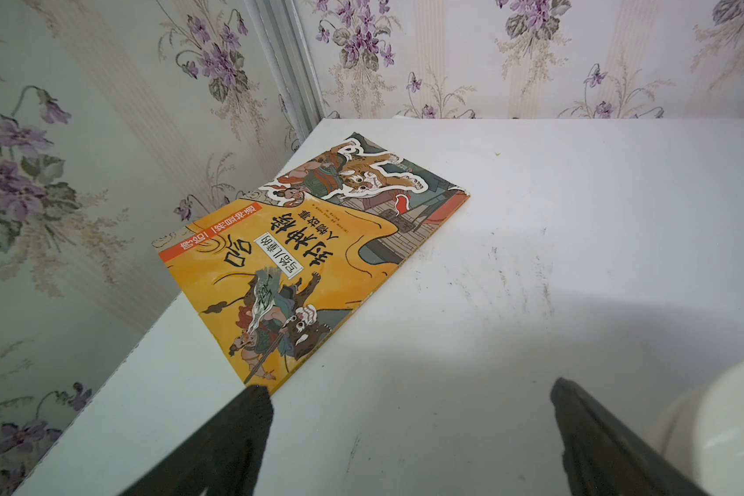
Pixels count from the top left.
How far forward must the end effector still travel before its fingertips draw even with the orange picture book @ (278, 264)? Report lengths in cm. Digits only. -> 14
Sideways move to line up with the orange picture book @ (278, 264), please. Report lengths in cm. Digits only. Positive means right. -> -11
